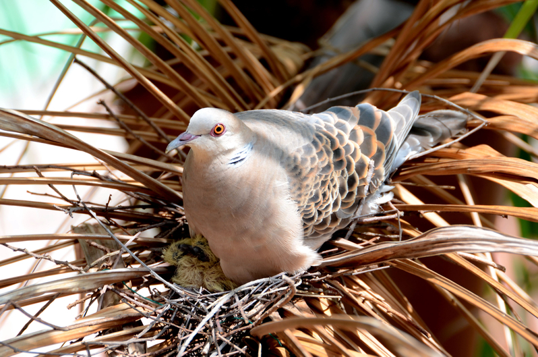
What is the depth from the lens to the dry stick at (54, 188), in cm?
257.6
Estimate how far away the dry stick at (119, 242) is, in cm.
256.5
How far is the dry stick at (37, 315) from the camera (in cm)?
254.3
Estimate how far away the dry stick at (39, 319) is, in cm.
251.1
